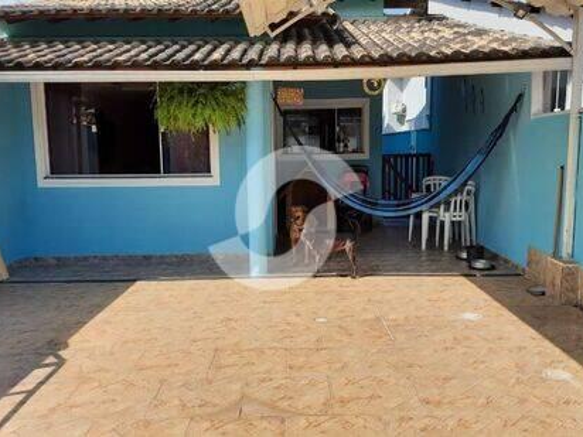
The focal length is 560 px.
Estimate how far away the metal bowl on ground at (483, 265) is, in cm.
613.7
